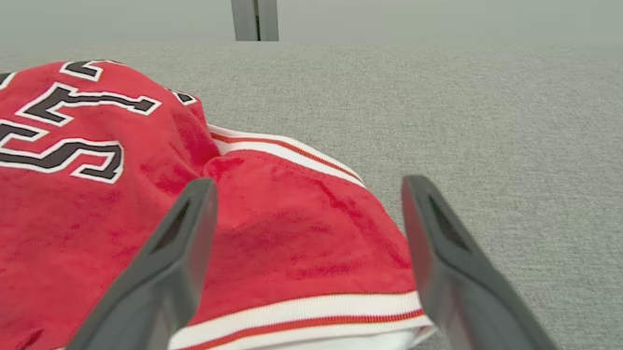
The surface at (509, 310) and the surface at (512, 169): distance? Spell it out.
Twenty-three centimetres
Which of the surface at (512, 169) and the surface at (168, 26) is the camera farther from?
The surface at (168, 26)
How much farther away does the surface at (100, 78) sit than the surface at (509, 310)? Spell it out.
Sixteen centimetres
Please give distance of the surface at (164, 163) from the surface at (168, 26). Spell it out.
Sixty-five centimetres
which one closer to camera, the surface at (513, 136) or the surface at (164, 163)?
The surface at (164, 163)
the depth at the surface at (205, 161)? Spell it out.
Twenty-three centimetres
what is distance between the surface at (205, 161) and the surface at (100, 78)
Spell it out.
Seven centimetres
